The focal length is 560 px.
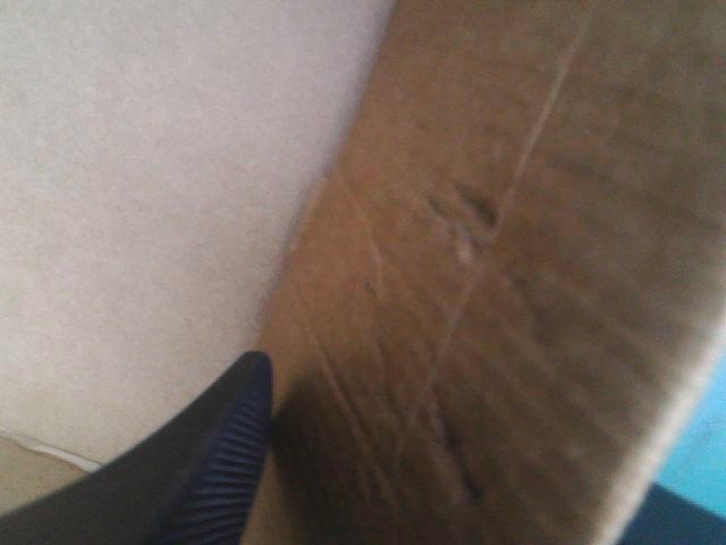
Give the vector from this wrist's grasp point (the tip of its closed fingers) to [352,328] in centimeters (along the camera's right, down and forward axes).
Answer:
(-0.3, -1.6, -1.0)

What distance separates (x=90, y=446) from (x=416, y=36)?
15.6cm

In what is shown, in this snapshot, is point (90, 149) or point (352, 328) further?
point (90, 149)

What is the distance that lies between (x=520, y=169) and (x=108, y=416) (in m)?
0.149

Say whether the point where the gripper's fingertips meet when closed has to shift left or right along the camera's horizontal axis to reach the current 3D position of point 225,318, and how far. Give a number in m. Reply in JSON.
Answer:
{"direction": "left", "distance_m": 0.042}

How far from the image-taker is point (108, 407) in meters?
0.175

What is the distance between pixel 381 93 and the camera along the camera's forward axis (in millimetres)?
140

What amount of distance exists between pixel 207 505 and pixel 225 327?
0.307 feet

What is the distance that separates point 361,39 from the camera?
150 mm

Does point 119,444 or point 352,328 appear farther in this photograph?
point 119,444

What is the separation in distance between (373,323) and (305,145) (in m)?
0.068

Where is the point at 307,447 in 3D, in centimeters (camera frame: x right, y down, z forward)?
(-1.1, 4.0, 11.1)

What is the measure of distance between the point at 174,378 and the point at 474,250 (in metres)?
0.118

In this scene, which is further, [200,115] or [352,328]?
[200,115]

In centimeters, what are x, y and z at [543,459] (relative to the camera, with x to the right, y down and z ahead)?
(2.3, 2.7, 7.2)

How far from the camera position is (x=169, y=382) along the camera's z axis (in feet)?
0.567

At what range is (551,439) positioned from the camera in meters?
0.072

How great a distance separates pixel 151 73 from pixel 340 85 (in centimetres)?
5.1

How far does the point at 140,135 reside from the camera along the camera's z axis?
0.510 ft

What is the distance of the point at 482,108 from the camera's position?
0.102 m

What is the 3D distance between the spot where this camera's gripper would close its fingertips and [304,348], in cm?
1.8

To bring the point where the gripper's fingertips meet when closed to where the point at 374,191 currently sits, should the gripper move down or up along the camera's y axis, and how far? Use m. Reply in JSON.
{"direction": "up", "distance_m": 0.045}

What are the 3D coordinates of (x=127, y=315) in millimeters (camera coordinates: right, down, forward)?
(-70, 21, 168)

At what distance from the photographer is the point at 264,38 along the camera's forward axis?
0.150 metres

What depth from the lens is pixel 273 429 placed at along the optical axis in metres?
0.124
